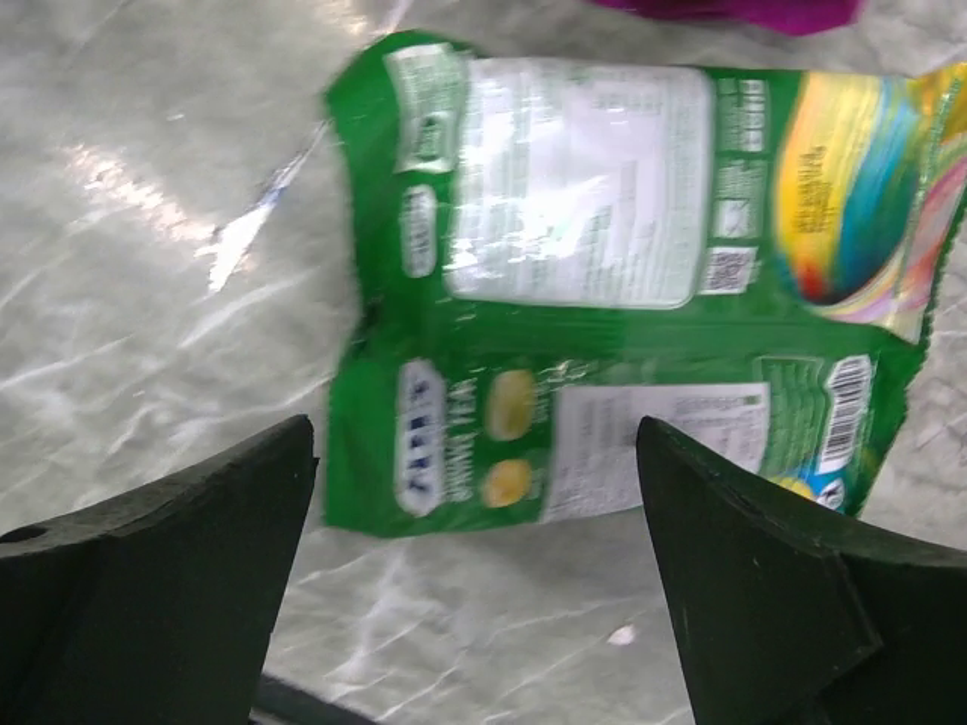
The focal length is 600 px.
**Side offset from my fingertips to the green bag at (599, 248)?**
2.9 centimeters to the right

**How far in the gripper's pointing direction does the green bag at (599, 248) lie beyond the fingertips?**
2.5 centimeters

